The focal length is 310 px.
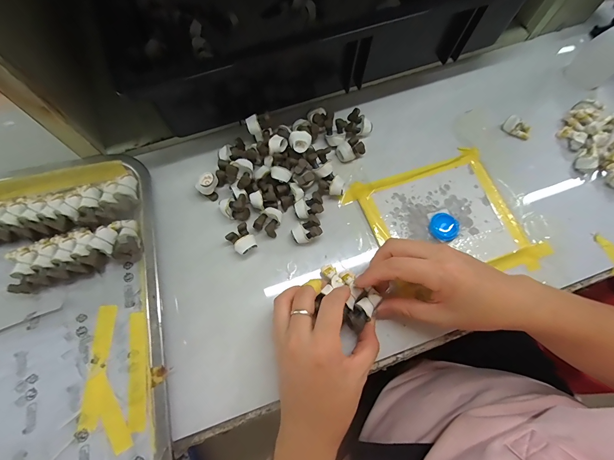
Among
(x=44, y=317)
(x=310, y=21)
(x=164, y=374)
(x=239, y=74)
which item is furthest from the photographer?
(x=310, y=21)

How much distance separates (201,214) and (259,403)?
7.53 inches

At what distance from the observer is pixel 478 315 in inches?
9.43

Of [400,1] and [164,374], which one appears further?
[400,1]

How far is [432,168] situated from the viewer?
0.349 meters

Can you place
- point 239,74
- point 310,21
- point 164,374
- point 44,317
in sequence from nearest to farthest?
point 164,374
point 44,317
point 239,74
point 310,21

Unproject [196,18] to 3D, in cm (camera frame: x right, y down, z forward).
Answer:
(-13.6, -25.9, 37.8)

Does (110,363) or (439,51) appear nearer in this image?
(110,363)

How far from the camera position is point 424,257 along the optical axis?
250 mm

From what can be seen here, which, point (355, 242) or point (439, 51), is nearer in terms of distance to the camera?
point (355, 242)

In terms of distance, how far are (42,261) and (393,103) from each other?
0.399m

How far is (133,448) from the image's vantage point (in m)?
0.253

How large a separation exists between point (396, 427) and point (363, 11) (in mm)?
492

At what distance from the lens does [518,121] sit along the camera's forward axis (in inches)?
14.04

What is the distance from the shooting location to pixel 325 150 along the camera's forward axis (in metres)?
0.323

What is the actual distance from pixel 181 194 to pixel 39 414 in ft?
0.741

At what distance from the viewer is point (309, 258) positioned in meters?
0.314

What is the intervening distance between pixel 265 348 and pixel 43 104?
282mm

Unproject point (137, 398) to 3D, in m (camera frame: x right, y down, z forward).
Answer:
(-0.148, 0.146, 0.268)

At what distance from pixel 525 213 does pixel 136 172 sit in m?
0.418

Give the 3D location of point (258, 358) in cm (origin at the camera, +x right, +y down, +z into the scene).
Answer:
(-4.5, 12.0, 28.7)

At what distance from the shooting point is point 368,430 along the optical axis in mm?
342

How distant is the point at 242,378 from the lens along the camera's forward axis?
281 millimetres
